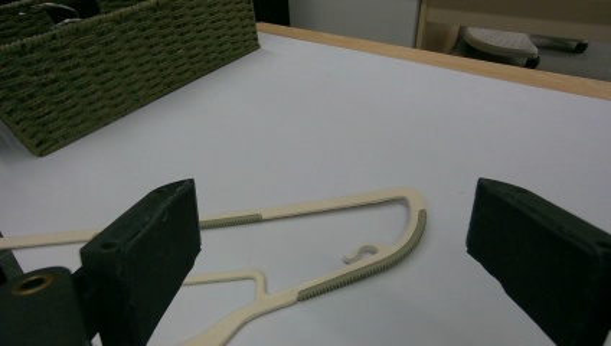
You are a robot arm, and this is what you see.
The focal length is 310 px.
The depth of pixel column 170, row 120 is 406 mm.
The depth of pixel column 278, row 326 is 201 mm.
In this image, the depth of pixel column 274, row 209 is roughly 271 mm.
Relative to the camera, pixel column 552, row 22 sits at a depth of 1126 mm.
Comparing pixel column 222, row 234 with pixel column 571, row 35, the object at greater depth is pixel column 571, row 35.
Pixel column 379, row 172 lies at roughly 297 mm from the camera.
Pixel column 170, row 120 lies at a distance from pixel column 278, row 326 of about 308 mm.
